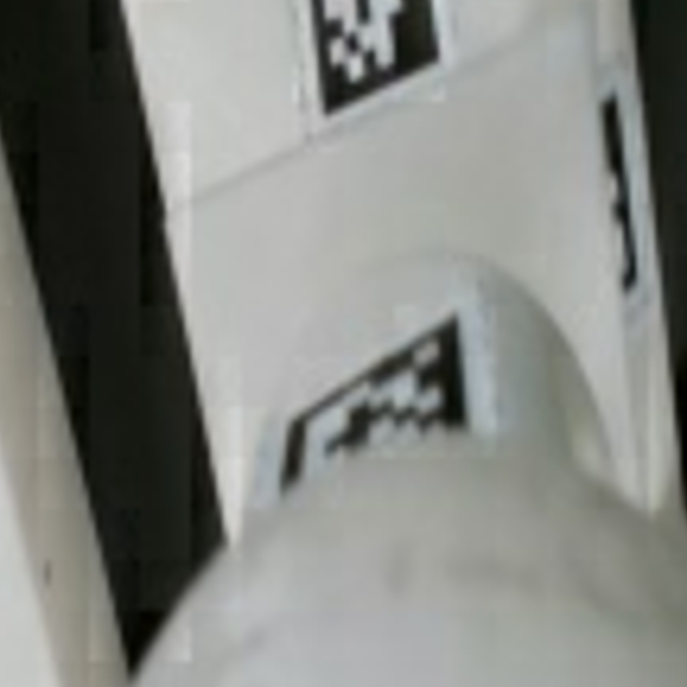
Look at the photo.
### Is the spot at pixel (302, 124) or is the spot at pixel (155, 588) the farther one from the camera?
the spot at pixel (155, 588)

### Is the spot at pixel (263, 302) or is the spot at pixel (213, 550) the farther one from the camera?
the spot at pixel (213, 550)

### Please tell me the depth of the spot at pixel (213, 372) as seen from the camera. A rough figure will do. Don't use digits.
one hundred thirty-two millimetres

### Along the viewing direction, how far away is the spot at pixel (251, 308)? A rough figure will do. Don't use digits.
one hundred thirty millimetres

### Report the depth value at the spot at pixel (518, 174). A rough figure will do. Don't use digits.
one hundred twenty-seven millimetres

